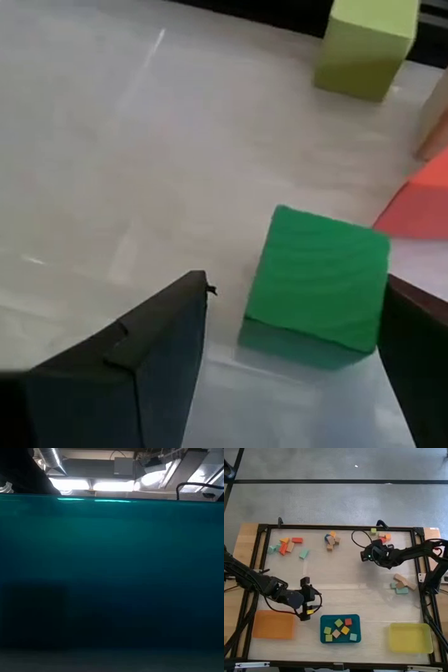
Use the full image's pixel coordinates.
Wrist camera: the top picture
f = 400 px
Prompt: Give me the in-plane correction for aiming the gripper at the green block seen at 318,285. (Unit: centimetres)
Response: right: 0.5 cm; up: 0.9 cm

